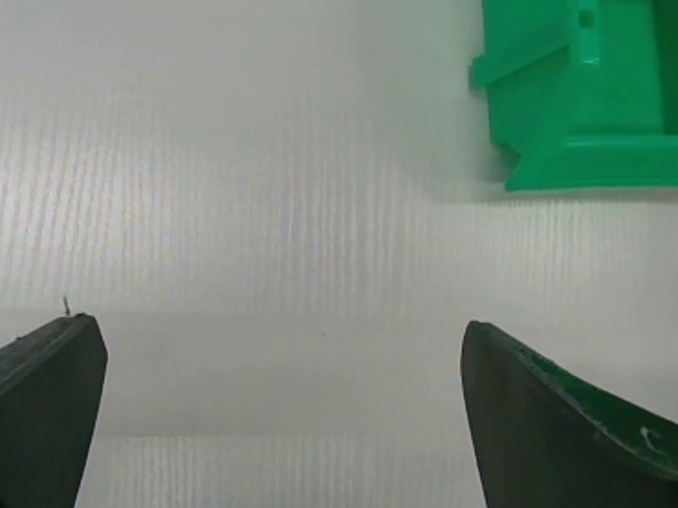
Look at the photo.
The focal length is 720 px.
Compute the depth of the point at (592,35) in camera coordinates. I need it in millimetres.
263 millimetres.
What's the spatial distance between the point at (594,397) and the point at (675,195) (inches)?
12.0 inches.
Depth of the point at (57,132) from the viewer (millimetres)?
271 millimetres.
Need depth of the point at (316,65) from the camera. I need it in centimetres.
30.8 centimetres.
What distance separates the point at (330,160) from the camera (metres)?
0.308 metres.
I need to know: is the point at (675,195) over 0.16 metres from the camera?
Yes.
